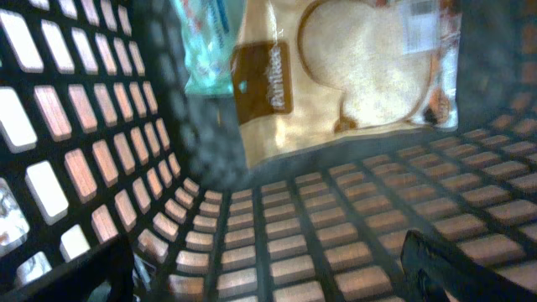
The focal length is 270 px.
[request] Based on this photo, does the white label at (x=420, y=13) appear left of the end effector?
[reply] no
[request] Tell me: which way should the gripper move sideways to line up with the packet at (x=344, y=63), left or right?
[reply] right
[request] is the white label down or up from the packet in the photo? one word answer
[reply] up
